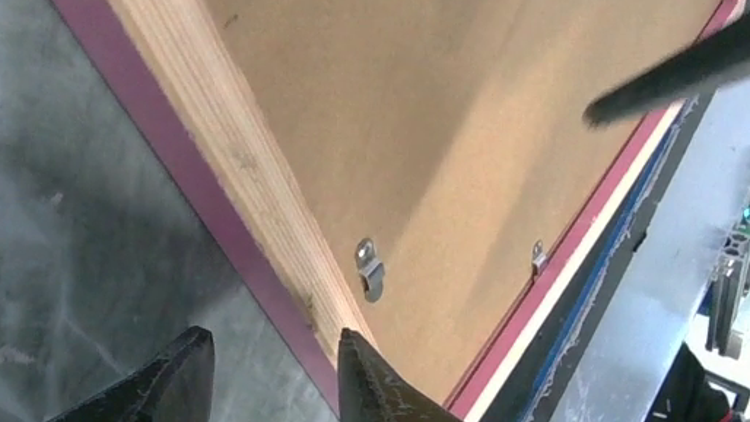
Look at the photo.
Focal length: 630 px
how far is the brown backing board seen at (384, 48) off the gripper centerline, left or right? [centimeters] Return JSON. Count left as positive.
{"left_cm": -2.7}
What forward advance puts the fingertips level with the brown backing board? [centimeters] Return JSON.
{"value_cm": 5.9}
